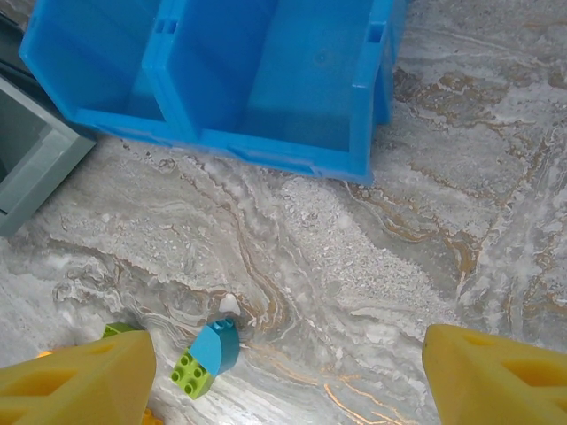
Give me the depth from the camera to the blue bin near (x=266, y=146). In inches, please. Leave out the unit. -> 10.0
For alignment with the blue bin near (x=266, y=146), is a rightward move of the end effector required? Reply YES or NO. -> NO
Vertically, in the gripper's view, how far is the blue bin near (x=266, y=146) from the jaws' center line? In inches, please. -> up by 0.3
